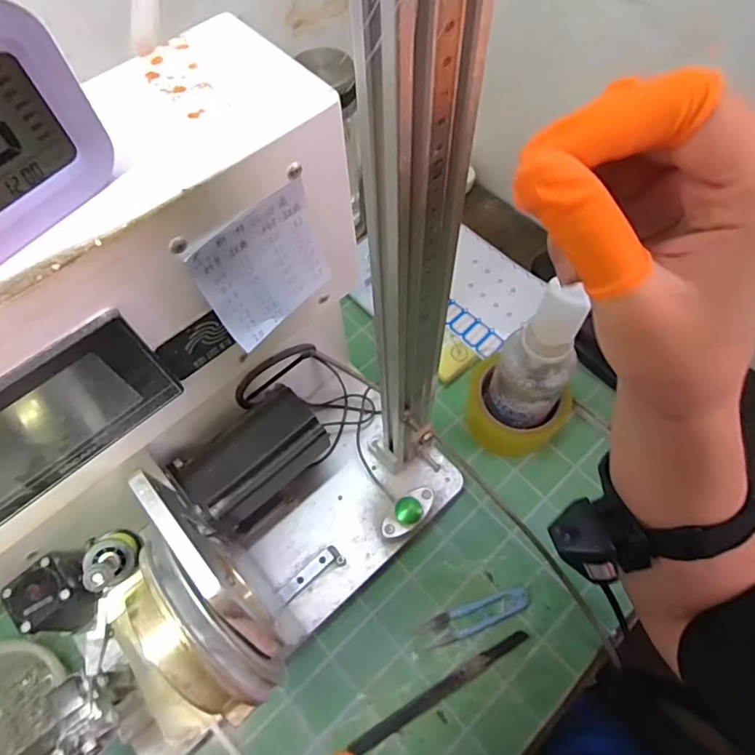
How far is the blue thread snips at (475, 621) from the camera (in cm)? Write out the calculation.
Opposite edges: (422, 632), (529, 595)
Real span ~ 10.0 cm
Span in the image = sqrt((529 - 422)**2 + (632 - 595)**2) = 113 px
Focal length ~ 520 px
Distance from the camera = focal length * real span / span in the image = 520 * 10.0 / 113 = 46.0 cm
